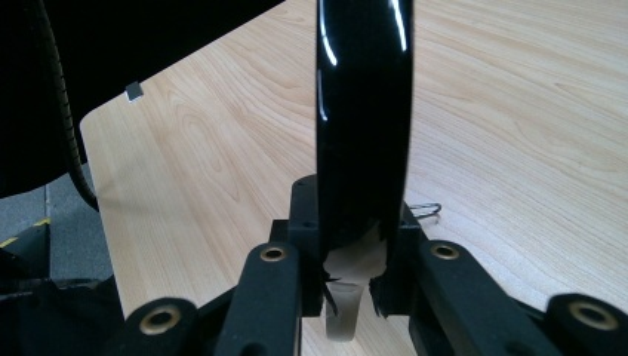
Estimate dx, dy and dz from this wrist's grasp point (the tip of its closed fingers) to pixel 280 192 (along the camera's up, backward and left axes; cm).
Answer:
(-0.6, -18.0, 3.8)

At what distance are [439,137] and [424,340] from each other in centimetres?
24.4

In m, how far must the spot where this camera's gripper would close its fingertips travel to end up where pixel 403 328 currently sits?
0.133

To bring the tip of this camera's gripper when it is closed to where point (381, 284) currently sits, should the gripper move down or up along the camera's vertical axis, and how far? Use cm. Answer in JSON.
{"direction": "down", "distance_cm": 2.0}

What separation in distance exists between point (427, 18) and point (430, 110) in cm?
17.3

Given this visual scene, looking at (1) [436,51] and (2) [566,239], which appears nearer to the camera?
(2) [566,239]

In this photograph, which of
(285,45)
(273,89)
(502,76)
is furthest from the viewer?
(285,45)

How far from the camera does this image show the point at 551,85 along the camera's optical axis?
0.291 m

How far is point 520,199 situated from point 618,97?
136mm

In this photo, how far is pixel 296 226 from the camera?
0.261 ft

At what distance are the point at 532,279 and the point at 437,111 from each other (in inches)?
6.50

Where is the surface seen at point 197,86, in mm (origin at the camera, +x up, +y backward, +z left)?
(124, -438, 158)

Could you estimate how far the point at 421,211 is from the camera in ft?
0.812

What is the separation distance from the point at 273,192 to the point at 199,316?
0.772ft

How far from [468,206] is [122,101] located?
47.5 centimetres

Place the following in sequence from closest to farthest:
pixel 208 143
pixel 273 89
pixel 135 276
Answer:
pixel 135 276 < pixel 208 143 < pixel 273 89

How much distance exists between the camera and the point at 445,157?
0.890 ft

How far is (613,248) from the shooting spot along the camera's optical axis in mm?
200

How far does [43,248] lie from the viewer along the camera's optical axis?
119.6cm

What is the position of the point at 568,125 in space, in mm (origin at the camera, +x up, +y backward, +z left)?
(43, -262, -209)

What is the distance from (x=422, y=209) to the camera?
0.812ft

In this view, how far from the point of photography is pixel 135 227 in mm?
310

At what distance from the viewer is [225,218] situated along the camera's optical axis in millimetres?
290

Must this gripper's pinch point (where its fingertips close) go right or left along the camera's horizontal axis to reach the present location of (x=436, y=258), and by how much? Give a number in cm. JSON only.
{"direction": "right", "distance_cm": 1.8}

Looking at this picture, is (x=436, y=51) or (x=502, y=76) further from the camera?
(x=436, y=51)

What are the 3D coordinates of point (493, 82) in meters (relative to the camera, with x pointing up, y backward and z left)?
(0.093, -0.311, -0.176)

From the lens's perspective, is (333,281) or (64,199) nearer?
(333,281)
